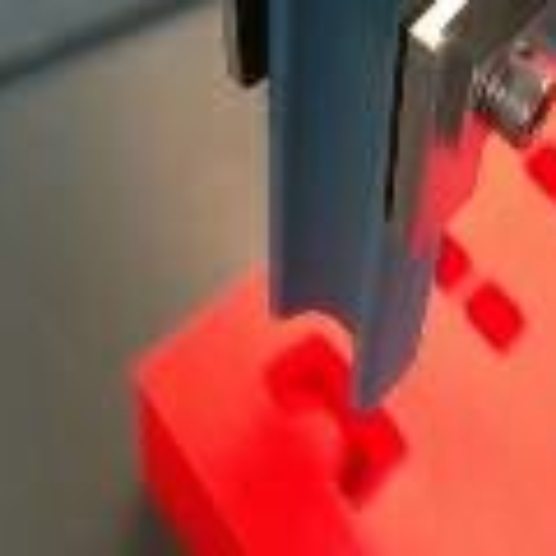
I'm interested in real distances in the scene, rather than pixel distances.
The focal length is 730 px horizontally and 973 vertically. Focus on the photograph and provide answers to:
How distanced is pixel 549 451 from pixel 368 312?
102mm

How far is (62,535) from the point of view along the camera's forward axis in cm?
25.2

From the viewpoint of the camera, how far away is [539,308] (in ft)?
0.852

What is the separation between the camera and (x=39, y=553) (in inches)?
9.78

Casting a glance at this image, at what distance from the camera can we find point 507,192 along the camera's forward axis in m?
0.288

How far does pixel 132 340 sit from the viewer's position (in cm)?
29.4

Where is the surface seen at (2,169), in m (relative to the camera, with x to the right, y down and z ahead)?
(-0.124, -0.037, 0.331)

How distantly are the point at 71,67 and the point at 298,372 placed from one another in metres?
0.197

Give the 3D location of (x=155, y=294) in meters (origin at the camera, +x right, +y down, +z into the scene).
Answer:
(-0.051, 0.005, 0.306)

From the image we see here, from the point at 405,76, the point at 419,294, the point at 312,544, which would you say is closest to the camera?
the point at 405,76

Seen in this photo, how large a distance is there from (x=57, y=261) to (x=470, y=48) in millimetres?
242

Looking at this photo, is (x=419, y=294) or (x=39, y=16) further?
(x=39, y=16)

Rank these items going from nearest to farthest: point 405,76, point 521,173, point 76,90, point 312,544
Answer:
point 405,76 → point 312,544 → point 521,173 → point 76,90

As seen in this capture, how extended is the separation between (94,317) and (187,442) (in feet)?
0.311

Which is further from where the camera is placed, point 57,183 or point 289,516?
point 57,183

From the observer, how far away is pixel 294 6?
140 millimetres

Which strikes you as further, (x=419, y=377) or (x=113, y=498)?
(x=113, y=498)

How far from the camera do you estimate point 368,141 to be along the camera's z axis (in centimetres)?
15.1

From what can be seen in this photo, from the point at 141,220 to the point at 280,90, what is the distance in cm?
18.4

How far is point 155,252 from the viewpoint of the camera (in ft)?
1.041

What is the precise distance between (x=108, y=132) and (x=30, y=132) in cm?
3.6

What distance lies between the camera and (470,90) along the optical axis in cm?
10.2

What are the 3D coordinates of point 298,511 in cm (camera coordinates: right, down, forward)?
(0.6, 5.1, 21.1)
